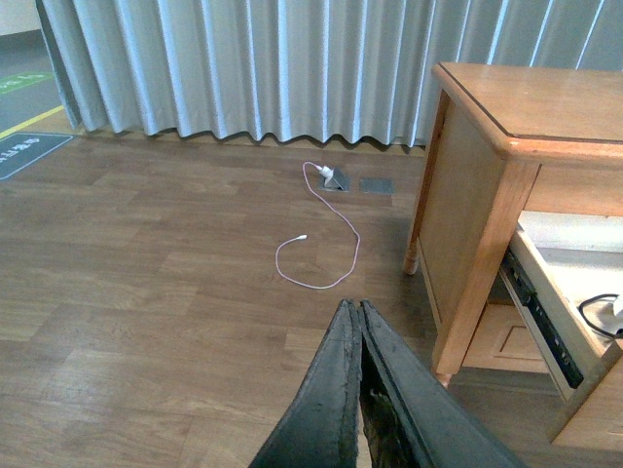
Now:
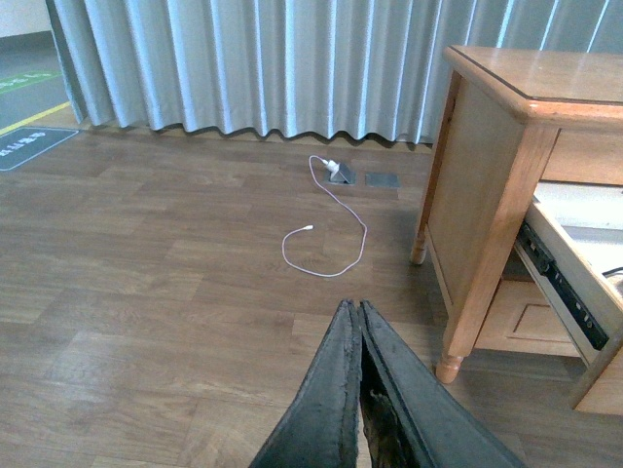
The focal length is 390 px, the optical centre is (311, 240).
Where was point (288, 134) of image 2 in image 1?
[283, 138]
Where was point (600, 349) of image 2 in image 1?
[575, 388]
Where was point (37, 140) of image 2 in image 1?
[31, 147]
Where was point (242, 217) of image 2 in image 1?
[236, 227]
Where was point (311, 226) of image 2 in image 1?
[304, 236]
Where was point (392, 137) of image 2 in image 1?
[387, 141]
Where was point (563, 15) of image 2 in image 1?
[556, 18]
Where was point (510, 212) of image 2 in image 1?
[494, 241]
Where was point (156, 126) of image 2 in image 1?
[150, 131]
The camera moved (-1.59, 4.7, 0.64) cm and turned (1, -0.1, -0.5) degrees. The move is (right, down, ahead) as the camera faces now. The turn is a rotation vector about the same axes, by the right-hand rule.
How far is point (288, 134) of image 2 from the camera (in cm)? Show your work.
In image 1: (283, 138)
Lens distortion: small
Corrected for the turn = (283, 138) rotated by (-1, 0.1, 0.5) degrees = (285, 145)
Shift in y = 145 - 134 = 11 px
Pixels from centre = 145 - 240 = -95 px
Depth = (focal length × move down - pixels from centre × move ahead) / shift = (390 × 4.7 - (-95) × 0.64) / 11 = (1833 - (-60.8)) / 11 = 1893.8 / 11 = 172.2 cm
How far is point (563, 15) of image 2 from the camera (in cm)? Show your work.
In image 1: (556, 18)
Lens distortion: small
Corrected for the turn = (556, 18) rotated by (-1, 0.1, 0.5) degrees = (556, 29)
Shift in y = 29 - 15 = 14 px
Pixels from centre = 29 - 240 = -211 px
Depth = (focal length × move down - pixels from centre × move ahead) / shift = (390 × 4.7 - (-211) × 0.64) / 14 = (1833 - (-135.04)) / 14 = 1968.04 / 14 = 140.6 cm
